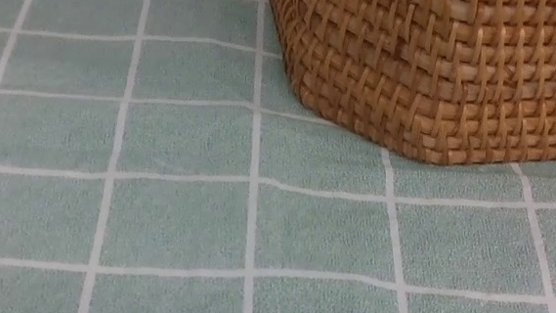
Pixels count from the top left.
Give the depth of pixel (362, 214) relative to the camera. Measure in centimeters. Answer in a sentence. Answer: Along the camera's viewing axis, pixel (362, 214) is 29.6 centimeters out.
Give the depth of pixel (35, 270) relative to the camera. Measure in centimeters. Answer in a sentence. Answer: Along the camera's viewing axis, pixel (35, 270) is 26.7 centimeters out.
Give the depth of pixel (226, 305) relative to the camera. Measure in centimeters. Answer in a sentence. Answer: Along the camera's viewing axis, pixel (226, 305) is 26.3 centimeters out.
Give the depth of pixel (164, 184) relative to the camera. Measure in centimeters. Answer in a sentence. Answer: Along the camera's viewing axis, pixel (164, 184) is 29.9 centimeters out.
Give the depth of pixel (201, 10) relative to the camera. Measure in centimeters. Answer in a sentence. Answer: Along the camera's viewing axis, pixel (201, 10) is 38.1 centimeters out.
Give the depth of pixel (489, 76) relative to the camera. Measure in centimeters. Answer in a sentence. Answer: Along the camera's viewing axis, pixel (489, 76) is 29.3 centimeters out.
